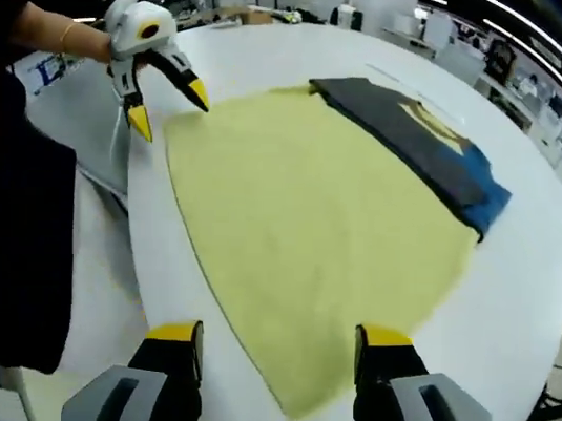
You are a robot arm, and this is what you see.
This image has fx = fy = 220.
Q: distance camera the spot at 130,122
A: about 0.204 m
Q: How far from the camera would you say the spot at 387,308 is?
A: about 0.139 m
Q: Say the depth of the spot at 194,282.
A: about 0.150 m
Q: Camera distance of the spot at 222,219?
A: about 0.182 m
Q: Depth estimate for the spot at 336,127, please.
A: about 0.265 m
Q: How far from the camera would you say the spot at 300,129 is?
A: about 0.259 m
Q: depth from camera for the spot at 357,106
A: about 0.296 m
